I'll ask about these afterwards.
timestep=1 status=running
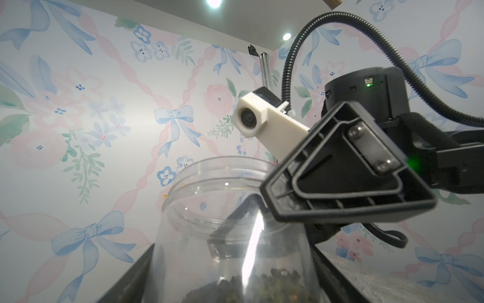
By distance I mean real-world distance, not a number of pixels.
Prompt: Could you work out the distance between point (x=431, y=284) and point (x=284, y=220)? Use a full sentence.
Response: Point (x=284, y=220) lies at a distance from point (x=431, y=284) of about 88.5 cm.

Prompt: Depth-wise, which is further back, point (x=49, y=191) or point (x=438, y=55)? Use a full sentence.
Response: Out of point (x=49, y=191) and point (x=438, y=55), the one further from the camera is point (x=438, y=55).

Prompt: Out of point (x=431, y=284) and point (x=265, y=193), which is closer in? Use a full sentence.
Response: Between point (x=431, y=284) and point (x=265, y=193), the lens is nearest to point (x=265, y=193).

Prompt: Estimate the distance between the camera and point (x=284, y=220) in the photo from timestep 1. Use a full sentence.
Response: Looking through the camera, point (x=284, y=220) in the photo from timestep 1 is about 6.2 cm away.

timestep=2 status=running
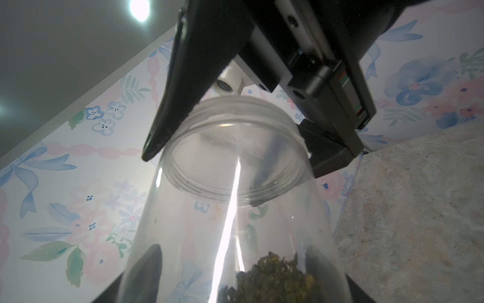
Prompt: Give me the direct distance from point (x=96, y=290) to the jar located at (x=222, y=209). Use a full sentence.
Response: The jar located at (x=222, y=209) lies at a distance from point (x=96, y=290) of about 59.2 cm.

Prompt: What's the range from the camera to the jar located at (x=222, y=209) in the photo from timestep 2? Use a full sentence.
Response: The z-distance from the camera to the jar located at (x=222, y=209) in the photo from timestep 2 is 6.4 cm.

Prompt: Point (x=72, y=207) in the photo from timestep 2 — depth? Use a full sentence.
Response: The depth of point (x=72, y=207) in the photo from timestep 2 is 46.6 cm.

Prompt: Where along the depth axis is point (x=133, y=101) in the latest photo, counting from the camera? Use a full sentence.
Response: The estimated depth of point (x=133, y=101) in the latest photo from the camera is 59.0 cm.

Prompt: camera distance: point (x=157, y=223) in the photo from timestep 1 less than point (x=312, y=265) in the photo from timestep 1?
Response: No

